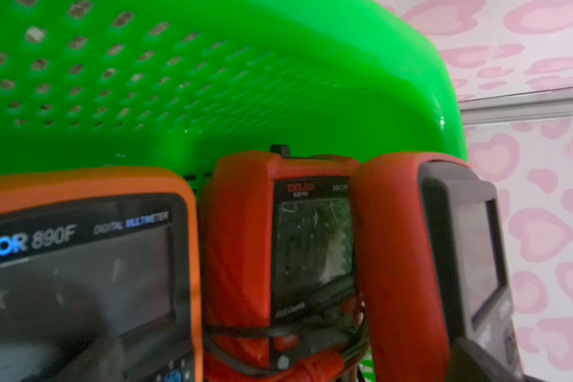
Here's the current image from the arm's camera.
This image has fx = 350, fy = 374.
Suppose a half-photo thumbnail must exclude the orange multimeter at pixel (81, 329). Which half, left or right, should it show?
(A) right
(B) left
=> (A)
Mirror this picture across its vertical midline: is the orange multimeter at pixel (81, 329) now right or left of centre?
(A) right
(B) left
=> (A)
